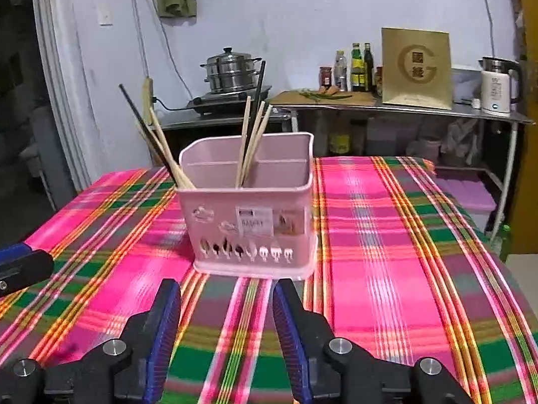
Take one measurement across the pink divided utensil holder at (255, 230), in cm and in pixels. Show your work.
Actual span ≈ 14.0 cm
Edges: (182, 210), (311, 205)
Span in the image = √((311 - 182)² + (210 - 205)²) = 129 px
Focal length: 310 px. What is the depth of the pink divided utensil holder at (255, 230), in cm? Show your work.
Distance = focal length × actual span / span in the image = 310 × 14.0 / 129 = 33.6 cm
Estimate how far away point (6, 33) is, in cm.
202.4
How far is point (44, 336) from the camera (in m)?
0.294
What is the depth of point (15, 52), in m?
2.176
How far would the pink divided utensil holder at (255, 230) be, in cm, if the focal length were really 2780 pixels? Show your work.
Distance = focal length × actual span / span in the image = 2780 × 14.0 / 129 = 301.7 cm
